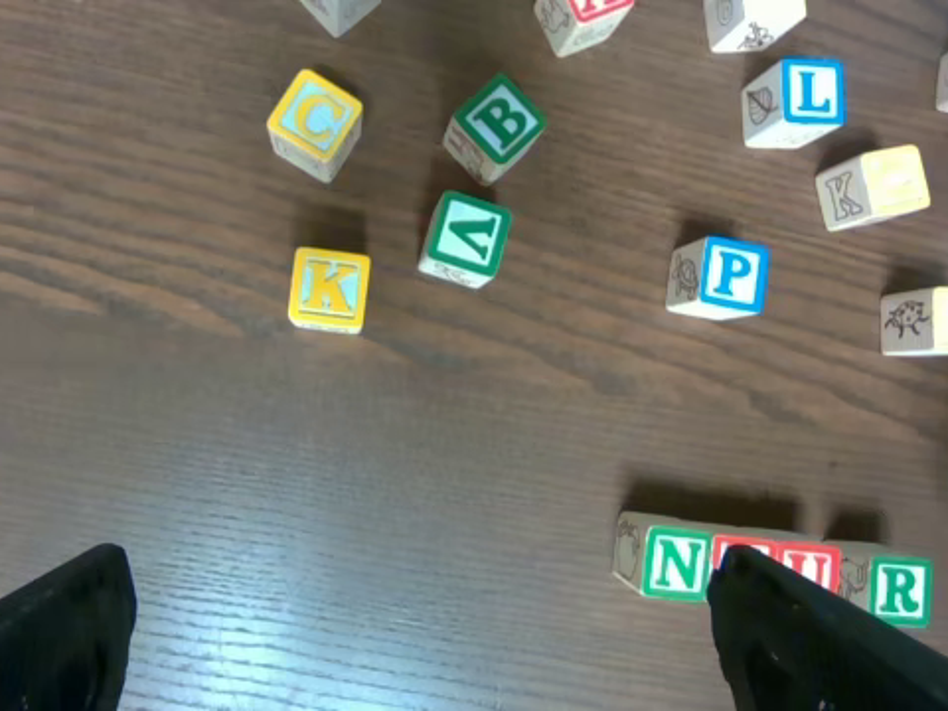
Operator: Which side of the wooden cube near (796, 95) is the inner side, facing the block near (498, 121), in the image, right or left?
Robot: left
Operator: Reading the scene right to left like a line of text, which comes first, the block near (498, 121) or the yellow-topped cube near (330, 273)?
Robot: the block
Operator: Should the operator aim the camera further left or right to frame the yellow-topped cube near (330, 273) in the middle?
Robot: left
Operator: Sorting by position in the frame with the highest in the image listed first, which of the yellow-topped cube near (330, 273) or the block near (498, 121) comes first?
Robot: the block
